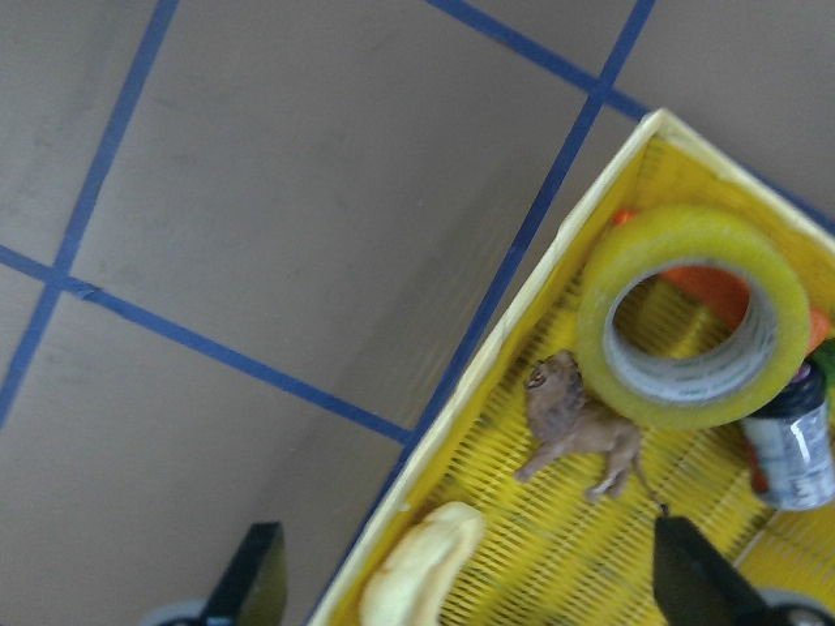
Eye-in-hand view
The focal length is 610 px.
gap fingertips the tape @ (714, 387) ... 214 mm
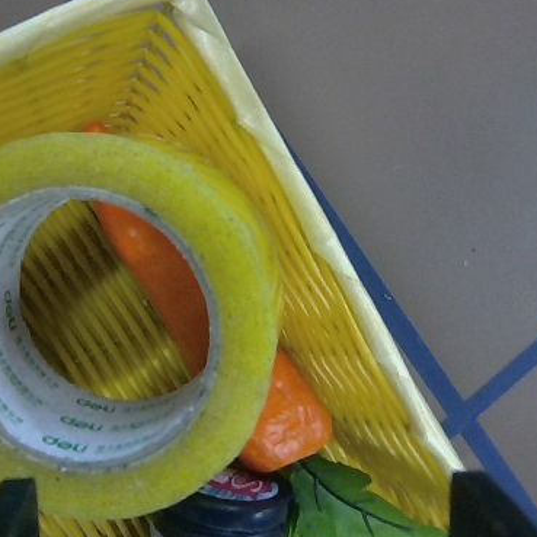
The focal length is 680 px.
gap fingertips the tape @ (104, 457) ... 49 mm
